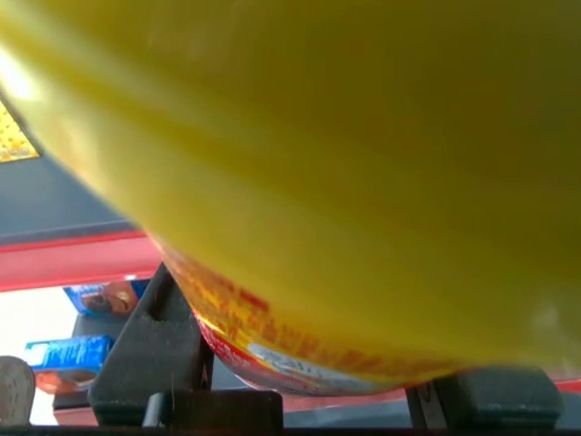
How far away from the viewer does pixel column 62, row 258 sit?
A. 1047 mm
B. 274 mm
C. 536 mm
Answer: B
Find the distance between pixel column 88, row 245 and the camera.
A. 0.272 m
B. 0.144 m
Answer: A
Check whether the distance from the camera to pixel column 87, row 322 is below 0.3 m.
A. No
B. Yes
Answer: A
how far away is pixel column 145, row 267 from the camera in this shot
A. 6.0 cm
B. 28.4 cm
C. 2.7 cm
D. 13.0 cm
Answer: B
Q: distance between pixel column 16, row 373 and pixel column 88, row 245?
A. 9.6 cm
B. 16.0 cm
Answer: A
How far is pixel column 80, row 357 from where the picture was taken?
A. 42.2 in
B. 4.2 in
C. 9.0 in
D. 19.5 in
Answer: D
